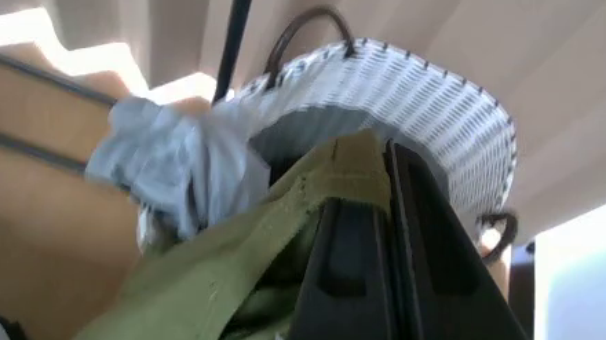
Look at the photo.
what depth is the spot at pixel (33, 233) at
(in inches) 32.4 inches
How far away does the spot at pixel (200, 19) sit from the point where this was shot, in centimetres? 88.9 centimetres
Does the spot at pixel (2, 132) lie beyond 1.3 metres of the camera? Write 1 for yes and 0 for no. 0
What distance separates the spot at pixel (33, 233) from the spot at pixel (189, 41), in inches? 18.0 inches
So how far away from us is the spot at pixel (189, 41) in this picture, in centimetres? 93.8 centimetres
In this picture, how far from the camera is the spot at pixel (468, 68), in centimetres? 75.2 centimetres
